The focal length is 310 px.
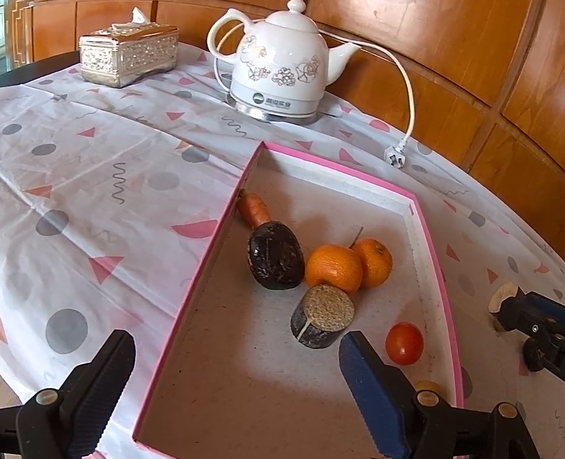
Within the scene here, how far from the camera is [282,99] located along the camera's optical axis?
1.395 ft

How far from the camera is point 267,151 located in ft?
1.061

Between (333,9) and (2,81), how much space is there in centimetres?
67.6

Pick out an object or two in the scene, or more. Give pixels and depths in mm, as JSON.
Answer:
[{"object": "red tomato", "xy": [404, 342], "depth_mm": 188}, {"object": "silver tissue box", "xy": [127, 52], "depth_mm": 413}, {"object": "pink-rimmed tray", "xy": [373, 221], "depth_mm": 316}, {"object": "white kettle", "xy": [279, 60], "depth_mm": 388}, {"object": "dark fruit", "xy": [276, 254], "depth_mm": 201}, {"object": "carrot", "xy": [254, 209], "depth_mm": 247}]

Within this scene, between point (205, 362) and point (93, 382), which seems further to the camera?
point (205, 362)

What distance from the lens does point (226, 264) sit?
0.220 metres

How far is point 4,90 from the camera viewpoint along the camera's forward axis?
0.362 meters

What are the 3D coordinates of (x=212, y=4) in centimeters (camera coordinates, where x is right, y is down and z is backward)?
(-12.7, -49.0, -52.6)

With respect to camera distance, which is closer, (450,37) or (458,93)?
(450,37)

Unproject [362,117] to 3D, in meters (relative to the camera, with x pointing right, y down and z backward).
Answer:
(0.147, -0.199, -0.514)

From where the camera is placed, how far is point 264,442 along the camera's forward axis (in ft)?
0.451

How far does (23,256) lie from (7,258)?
1.5cm

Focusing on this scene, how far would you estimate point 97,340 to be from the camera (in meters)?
0.151

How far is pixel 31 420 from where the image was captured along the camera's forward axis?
0.147ft

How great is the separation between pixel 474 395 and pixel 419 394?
0.657ft

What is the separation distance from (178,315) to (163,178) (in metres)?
0.174

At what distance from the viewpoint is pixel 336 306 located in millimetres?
187

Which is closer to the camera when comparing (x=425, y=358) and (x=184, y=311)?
(x=184, y=311)
